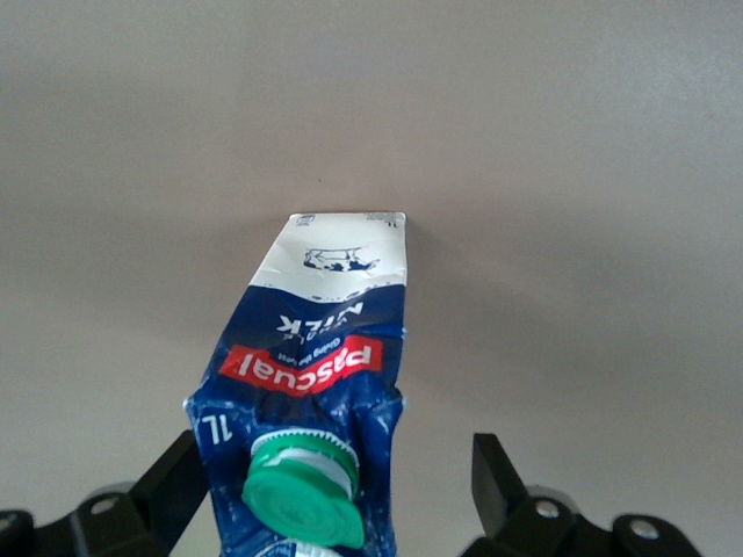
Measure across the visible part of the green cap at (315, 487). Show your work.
Actual size ≈ 2.9 cm
Opposite edges: (245, 482), (356, 490)
Apparent size = √((356 − 245)² + (490 − 482)²) = 111 px
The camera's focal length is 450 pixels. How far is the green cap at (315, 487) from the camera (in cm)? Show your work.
Depth = focal length × actual size / apparent size = 450 × 2.9 / 111 = 11.8 cm
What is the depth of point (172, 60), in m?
0.254
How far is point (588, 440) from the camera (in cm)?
35.9
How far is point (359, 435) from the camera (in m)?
0.123
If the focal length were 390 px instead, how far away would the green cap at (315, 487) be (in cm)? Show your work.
Depth = focal length × actual size / apparent size = 390 × 2.9 / 111 = 10.2 cm
